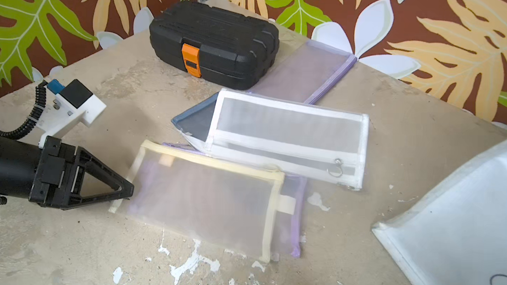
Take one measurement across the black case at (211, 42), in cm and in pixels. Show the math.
Real span ≈ 14.4 cm
Edges: (202, 77), (221, 9)
Apparent span = √((221 − 202)² + (77 − 9)²) = 71 px
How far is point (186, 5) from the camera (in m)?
0.507
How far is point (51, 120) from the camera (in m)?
0.273
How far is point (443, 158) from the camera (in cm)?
36.2
